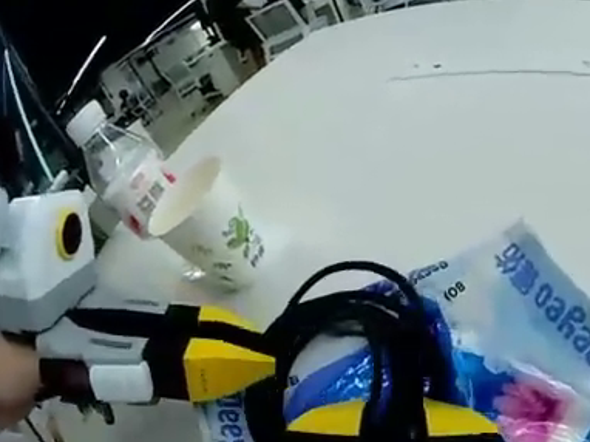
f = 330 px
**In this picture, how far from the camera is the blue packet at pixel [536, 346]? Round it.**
about 11 cm

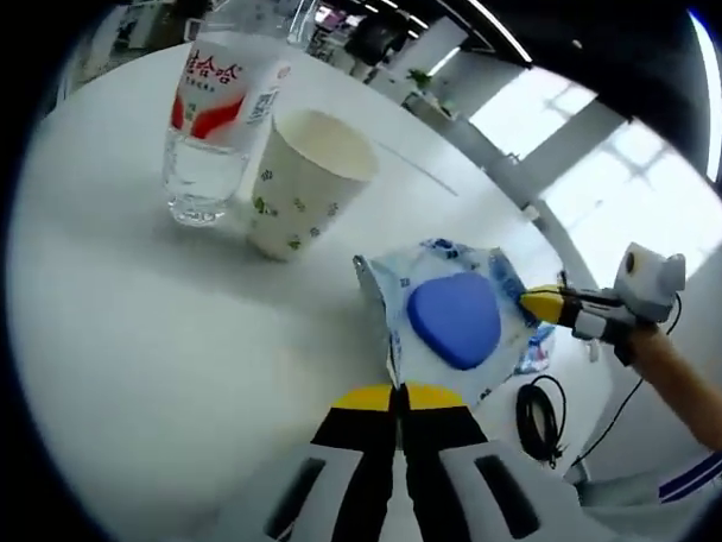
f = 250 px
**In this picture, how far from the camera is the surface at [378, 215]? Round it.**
about 26 cm

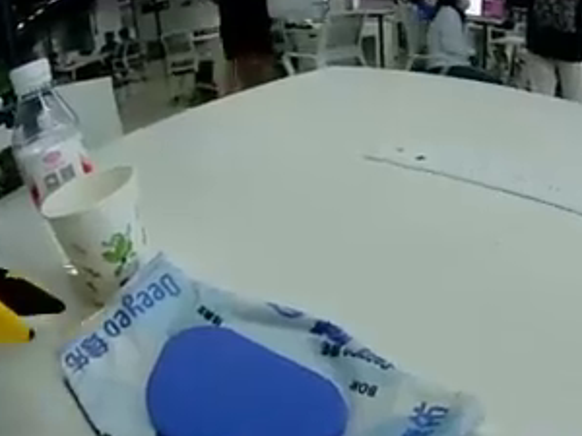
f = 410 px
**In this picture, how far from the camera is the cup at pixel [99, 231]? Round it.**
about 24 cm

